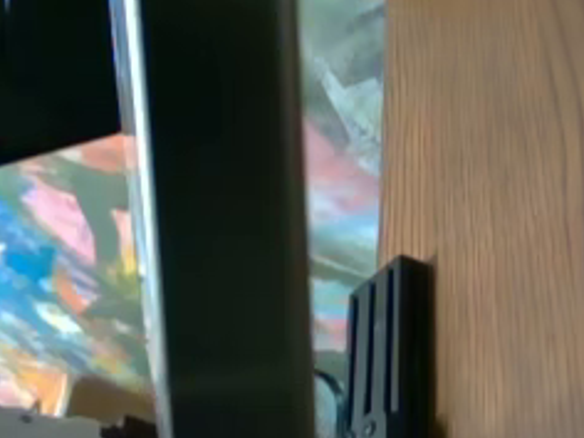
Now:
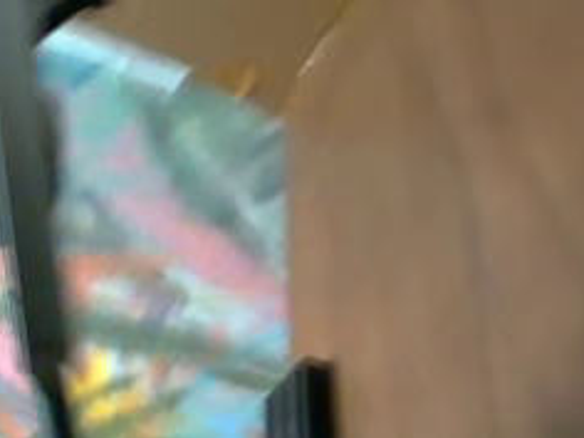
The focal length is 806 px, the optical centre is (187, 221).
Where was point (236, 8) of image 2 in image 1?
out of view
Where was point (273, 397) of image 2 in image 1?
[360, 294]
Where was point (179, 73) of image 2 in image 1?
out of view
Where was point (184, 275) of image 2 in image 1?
hidden
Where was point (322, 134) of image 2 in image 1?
[435, 10]
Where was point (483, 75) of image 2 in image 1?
out of view
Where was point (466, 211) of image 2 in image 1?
out of view
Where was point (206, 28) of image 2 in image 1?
out of view
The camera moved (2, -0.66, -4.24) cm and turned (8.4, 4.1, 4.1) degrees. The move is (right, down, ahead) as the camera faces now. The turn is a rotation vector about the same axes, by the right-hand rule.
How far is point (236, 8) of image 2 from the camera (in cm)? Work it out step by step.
In image 1: out of view, so can't triangulate
Estimated depth ≈ 75.2 cm
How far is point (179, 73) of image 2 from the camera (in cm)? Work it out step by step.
In image 1: out of view, so can't triangulate
Estimated depth ≈ 81.3 cm
